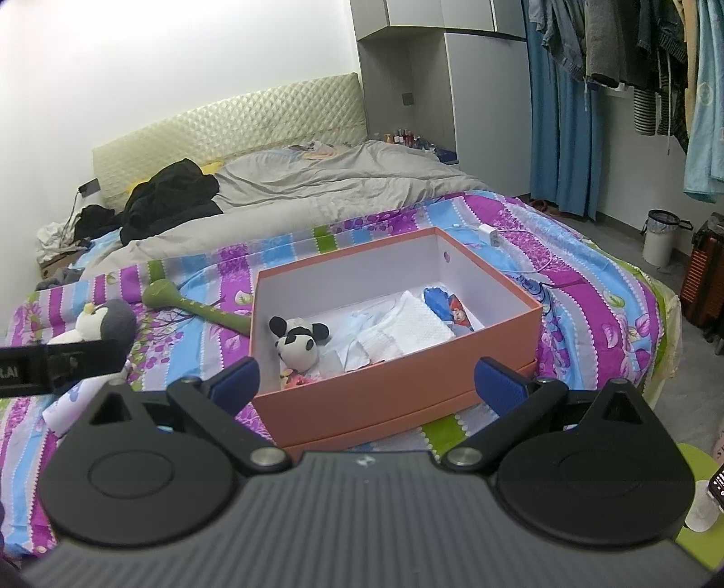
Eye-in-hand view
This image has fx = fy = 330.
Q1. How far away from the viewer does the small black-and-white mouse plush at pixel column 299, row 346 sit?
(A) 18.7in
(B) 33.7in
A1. (A)

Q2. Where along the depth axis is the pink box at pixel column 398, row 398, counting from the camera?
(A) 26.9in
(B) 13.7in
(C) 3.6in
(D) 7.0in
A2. (B)

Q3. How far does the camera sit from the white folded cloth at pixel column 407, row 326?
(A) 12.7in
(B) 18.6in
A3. (B)

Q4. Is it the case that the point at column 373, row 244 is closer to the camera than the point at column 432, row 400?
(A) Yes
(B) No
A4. (B)

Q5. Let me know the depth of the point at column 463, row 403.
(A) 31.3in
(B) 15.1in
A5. (B)

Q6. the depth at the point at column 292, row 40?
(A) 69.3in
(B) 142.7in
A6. (A)

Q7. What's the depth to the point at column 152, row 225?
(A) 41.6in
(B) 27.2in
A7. (A)

